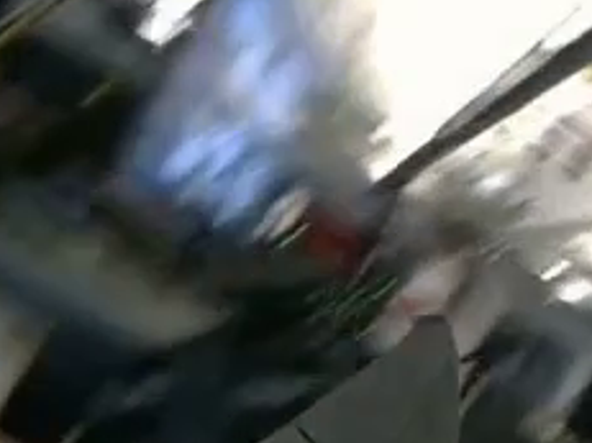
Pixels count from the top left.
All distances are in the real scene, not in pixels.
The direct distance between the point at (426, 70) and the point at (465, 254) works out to 4 feet.
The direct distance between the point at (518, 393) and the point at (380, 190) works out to 5 feet.
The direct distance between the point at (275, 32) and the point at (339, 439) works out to 4 feet.
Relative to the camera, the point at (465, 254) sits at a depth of 16 feet.
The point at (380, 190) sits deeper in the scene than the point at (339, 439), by 15 feet.
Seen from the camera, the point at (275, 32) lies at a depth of 4 feet.
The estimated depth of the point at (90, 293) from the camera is 3 feet.
